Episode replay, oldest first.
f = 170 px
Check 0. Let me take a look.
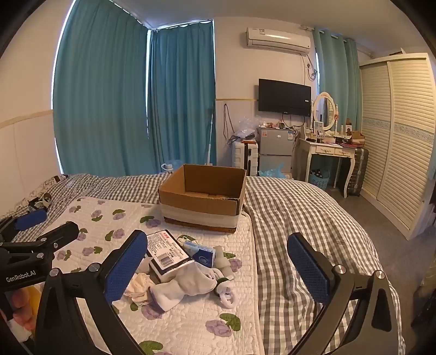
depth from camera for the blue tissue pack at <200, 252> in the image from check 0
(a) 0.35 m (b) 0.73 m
(a)

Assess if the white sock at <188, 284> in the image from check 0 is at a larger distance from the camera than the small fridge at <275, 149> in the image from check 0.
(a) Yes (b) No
(b)

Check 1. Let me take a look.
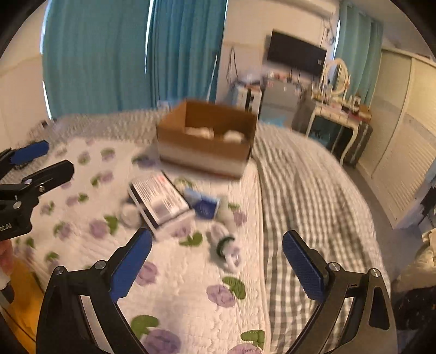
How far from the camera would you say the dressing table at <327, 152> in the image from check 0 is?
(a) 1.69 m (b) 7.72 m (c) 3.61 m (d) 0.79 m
(a)

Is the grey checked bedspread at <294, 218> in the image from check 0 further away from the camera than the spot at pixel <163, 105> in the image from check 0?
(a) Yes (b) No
(b)

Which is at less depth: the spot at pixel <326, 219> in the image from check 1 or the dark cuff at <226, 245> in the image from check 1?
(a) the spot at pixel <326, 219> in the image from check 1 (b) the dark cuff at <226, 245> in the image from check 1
(b)

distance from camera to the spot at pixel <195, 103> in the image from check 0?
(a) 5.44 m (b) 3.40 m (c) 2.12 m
(c)

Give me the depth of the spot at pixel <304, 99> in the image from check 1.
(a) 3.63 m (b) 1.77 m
(b)

